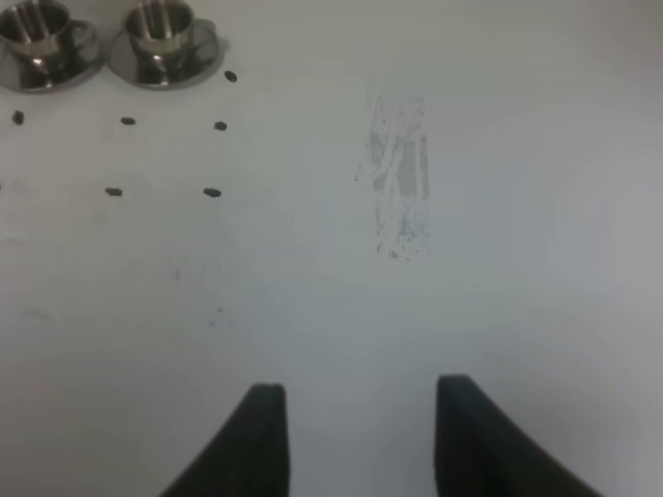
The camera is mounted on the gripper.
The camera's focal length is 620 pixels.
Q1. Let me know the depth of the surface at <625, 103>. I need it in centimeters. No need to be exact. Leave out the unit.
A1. 52

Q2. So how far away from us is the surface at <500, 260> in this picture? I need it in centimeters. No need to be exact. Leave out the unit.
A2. 43

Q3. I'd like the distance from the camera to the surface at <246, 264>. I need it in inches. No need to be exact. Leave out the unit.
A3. 17

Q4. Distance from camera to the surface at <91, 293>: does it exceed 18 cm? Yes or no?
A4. yes

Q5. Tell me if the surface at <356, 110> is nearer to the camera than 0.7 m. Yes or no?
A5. yes

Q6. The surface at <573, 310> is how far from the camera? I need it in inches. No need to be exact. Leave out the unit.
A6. 16

